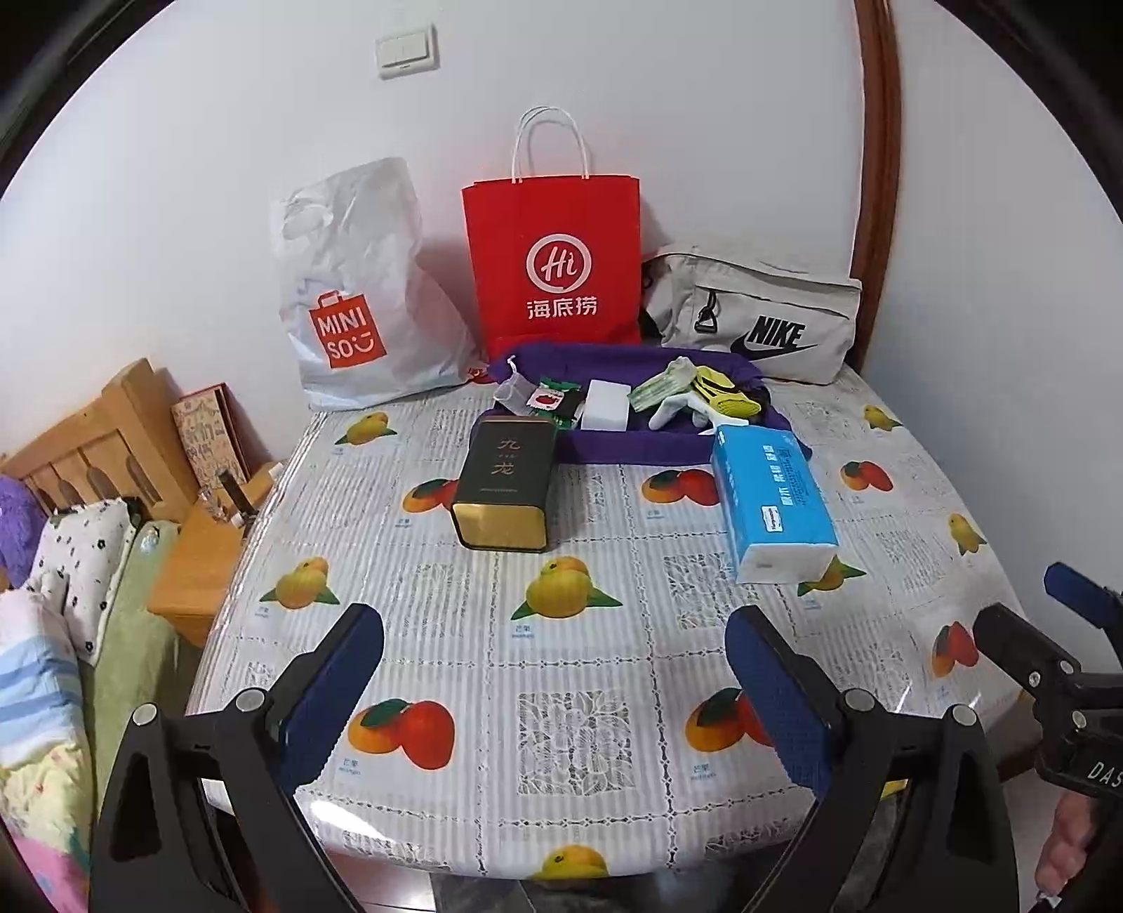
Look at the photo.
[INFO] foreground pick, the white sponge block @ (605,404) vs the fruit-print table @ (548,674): The fruit-print table.
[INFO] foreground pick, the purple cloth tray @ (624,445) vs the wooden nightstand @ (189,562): The purple cloth tray.
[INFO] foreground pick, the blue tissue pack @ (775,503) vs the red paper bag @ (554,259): The blue tissue pack.
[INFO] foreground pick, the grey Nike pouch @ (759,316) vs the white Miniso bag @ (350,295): The white Miniso bag.
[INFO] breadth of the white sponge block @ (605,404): 5.1 cm.
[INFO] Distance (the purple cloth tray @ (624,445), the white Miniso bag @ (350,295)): 35.8 cm.
